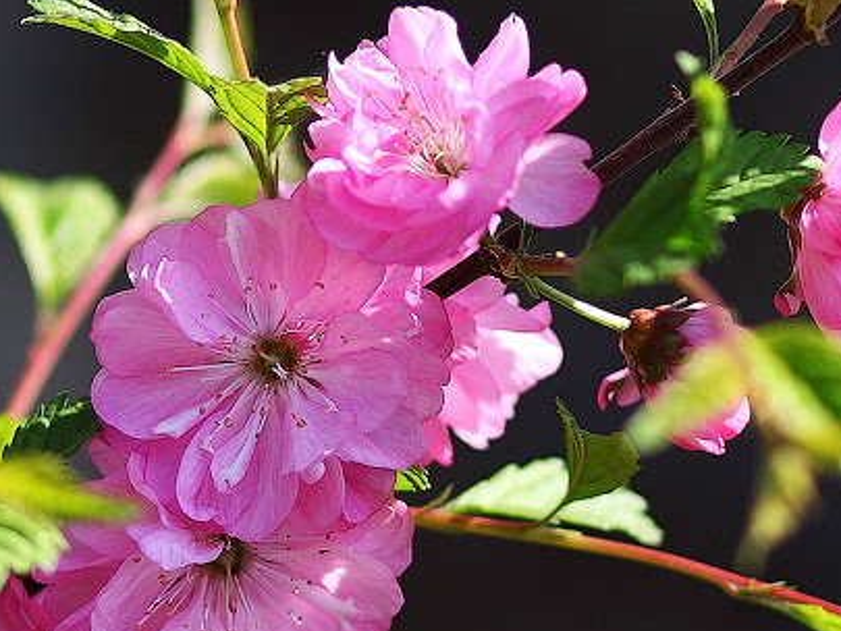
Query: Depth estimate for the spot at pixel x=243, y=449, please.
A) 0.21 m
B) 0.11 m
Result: A
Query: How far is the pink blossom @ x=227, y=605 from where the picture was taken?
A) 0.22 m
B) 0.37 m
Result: A
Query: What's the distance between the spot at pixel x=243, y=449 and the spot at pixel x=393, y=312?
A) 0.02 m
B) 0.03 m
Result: A
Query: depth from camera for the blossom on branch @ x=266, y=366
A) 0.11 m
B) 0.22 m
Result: B
